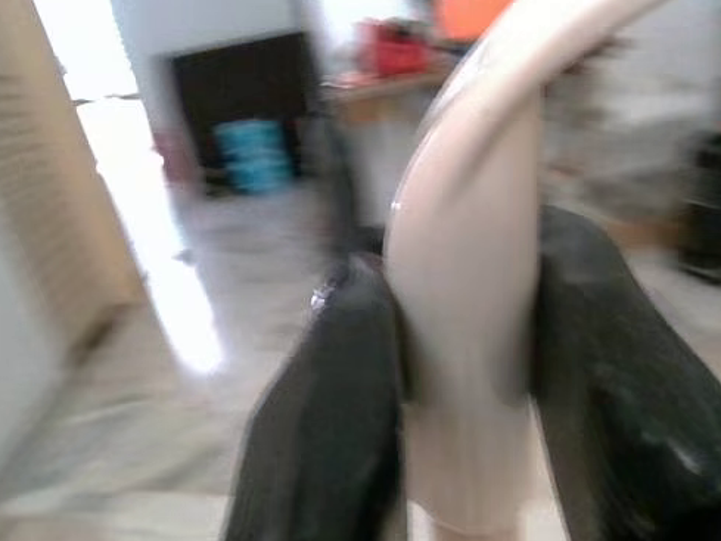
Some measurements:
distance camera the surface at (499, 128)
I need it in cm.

6.5 cm

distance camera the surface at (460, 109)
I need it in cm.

6.5 cm

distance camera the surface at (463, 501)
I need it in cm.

9.9 cm

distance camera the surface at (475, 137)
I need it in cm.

6.5 cm

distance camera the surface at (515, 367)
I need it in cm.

8.2 cm

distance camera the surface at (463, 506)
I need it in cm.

10.0 cm

